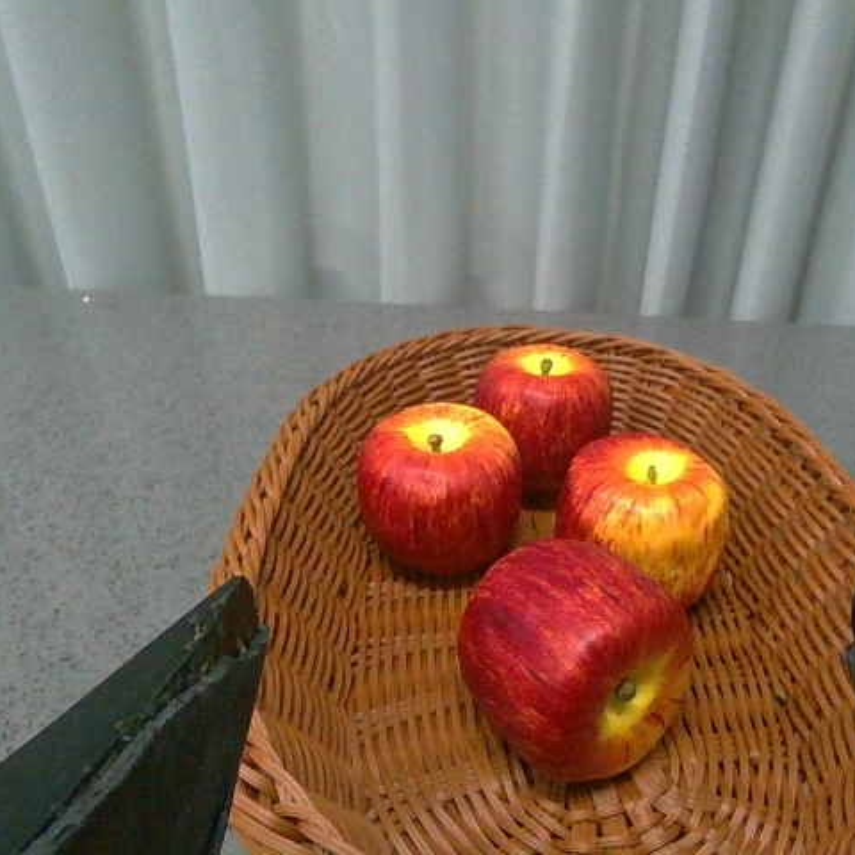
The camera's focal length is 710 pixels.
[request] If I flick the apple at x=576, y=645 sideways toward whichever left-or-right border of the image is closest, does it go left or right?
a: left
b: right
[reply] b
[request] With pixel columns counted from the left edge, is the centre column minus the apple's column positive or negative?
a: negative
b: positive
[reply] a
